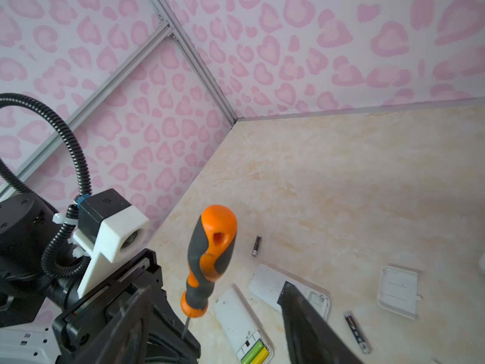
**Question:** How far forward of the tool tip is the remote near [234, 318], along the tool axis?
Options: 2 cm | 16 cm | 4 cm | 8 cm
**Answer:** 16 cm

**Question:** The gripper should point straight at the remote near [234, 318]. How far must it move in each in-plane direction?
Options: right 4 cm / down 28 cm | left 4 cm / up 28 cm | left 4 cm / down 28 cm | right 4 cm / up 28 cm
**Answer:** right 4 cm / down 28 cm

